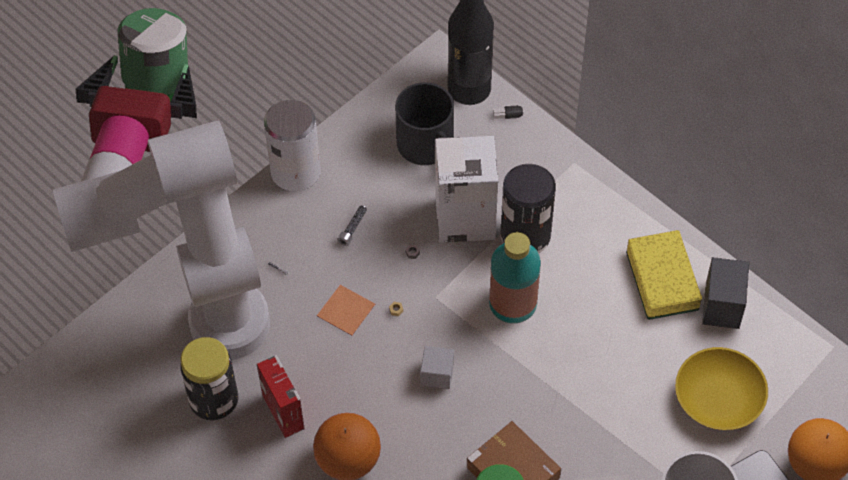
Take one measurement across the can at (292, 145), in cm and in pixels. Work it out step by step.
True span ≈ 6.4 cm
Opposite edges: (267, 148), (317, 143)
Span in pixels = √((317 − 267)² + (148 − 143)²) = 50 px
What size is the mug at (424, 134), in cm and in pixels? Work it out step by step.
True span ≈ 11.0 cm
Opposite edges: (424, 82), (424, 165)
Span in pixels = 165 − 82 = 83 px
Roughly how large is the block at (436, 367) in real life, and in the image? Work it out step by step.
True span ≈ 4.7 cm
Opposite edges: (434, 386), (439, 348)
Span in pixels = √((439 − 434)² + (386 − 348)²) = 38 px
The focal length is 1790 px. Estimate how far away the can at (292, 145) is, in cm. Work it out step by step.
Depth = focal length × true span / span in pixels = 1790 × 6.4 / 50 = 229.1 cm
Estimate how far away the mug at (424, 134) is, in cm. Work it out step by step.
Depth = focal length × true span / span in pixels = 1790 × 11.0 / 83 = 237.2 cm
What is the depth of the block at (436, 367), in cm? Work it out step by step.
Depth = focal length × true span / span in pixels = 1790 × 4.7 / 38 = 221.4 cm
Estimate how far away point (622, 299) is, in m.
2.272
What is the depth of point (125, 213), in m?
2.051
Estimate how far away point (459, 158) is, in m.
2.223
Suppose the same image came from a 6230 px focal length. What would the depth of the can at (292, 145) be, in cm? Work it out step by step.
Depth = focal length × true span / span in pixels = 6230 × 6.4 / 50 = 797.4 cm
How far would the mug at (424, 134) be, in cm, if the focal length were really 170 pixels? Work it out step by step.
Depth = focal length × true span / span in pixels = 170 × 11.0 / 83 = 22.5 cm
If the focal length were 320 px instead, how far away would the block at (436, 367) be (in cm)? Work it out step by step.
Depth = focal length × true span / span in pixels = 320 × 4.7 / 38 = 39.6 cm
